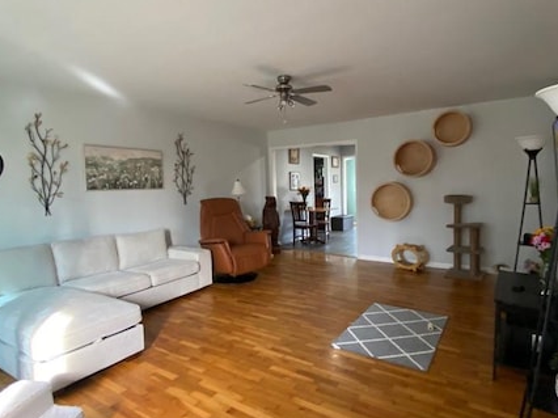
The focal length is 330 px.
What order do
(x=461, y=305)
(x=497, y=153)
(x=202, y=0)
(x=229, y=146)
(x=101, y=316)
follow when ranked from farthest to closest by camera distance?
(x=229, y=146) > (x=497, y=153) > (x=461, y=305) > (x=101, y=316) > (x=202, y=0)

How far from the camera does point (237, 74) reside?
3.06 meters

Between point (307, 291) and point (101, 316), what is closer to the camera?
point (101, 316)

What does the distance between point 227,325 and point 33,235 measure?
2206mm

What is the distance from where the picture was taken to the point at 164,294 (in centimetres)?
367

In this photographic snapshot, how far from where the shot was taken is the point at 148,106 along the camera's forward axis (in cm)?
435

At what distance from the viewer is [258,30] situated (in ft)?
7.23

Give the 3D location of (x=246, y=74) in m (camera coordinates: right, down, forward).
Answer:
(-0.30, -1.26, 3.06)

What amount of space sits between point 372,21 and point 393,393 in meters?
2.37

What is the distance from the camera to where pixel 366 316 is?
325 cm

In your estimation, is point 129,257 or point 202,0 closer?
point 202,0

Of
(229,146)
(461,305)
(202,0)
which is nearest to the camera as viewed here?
(202,0)

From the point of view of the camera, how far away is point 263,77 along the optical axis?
10.4 ft

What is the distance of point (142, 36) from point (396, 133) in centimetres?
400

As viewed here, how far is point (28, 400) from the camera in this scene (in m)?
1.59

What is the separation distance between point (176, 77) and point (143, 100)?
3.48 feet

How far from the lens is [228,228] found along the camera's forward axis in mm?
4927

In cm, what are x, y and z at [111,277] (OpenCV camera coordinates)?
(-168, 68, 337)

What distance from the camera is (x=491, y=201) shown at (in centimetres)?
450

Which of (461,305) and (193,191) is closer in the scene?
(461,305)

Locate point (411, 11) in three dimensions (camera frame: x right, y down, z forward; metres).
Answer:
(0.81, -1.20, 1.97)

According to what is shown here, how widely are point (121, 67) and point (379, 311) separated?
335cm

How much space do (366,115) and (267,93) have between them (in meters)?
2.01
